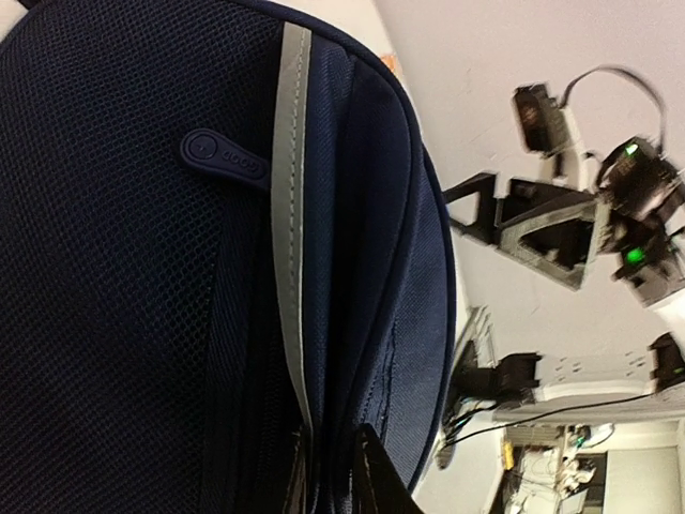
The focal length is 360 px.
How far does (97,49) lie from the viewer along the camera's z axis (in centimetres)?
10.3

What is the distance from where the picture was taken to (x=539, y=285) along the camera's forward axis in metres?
0.641

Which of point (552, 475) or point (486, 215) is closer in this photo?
point (486, 215)

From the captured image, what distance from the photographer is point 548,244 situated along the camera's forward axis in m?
0.218

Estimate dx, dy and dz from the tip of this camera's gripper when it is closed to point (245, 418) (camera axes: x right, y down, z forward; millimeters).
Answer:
(-26, -3, 2)

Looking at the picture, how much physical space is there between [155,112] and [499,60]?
61.6 cm

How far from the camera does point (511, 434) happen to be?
2.705 meters

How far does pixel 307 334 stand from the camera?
8.2 centimetres

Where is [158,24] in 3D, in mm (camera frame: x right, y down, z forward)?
(-68, -88, 112)

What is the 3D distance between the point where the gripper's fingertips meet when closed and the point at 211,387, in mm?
39

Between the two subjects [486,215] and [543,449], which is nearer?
[486,215]

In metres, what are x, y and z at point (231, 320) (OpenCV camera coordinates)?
(-0.030, 0.021, 0.103)

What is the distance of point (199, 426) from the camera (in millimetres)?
98

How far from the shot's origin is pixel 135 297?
0.330 feet

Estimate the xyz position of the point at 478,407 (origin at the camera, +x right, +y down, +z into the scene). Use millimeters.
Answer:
(259, 279, 573)

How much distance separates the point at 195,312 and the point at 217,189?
1.55 inches

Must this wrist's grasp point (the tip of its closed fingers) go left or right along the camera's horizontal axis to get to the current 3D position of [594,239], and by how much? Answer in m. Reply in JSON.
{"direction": "right", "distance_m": 0.175}

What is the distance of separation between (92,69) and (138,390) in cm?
11.3

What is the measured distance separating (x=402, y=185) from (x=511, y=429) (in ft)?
11.470

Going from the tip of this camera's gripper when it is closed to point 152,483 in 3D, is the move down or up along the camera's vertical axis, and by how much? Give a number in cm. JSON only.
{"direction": "down", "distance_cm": 2.2}

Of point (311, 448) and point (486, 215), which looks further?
point (486, 215)

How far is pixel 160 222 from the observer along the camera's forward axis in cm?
10.6

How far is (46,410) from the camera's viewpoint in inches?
3.23

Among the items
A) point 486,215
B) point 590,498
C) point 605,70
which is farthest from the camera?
point 590,498

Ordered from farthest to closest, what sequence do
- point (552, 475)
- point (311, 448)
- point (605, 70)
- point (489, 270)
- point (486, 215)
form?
point (552, 475), point (489, 270), point (605, 70), point (486, 215), point (311, 448)

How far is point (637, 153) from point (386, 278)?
28.6 cm

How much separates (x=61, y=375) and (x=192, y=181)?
0.077 m
